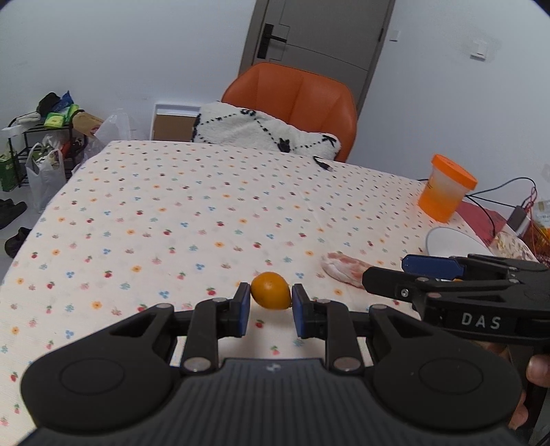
Operator: Let me know the depth of the flowered tabletop located at (x=192, y=220). Measure in inches. Digits only.
Robot: 10.1
Operator: Let me know the depth of the small orange fruit located at (x=270, y=290). Measure in inches. Digits only.
Robot: 5.9
Operator: Let me know the depth of the orange-lidded cup located at (x=447, y=191). Measure in inches. Digits only.
Robot: 15.0
Operator: Let me know the depth of the surface at (x=120, y=59). Measure in inches. Digits only.
Robot: 43.1
Operator: Let me know the depth of the surface at (x=298, y=202). Measure in inches. Digits only.
Robot: 13.1
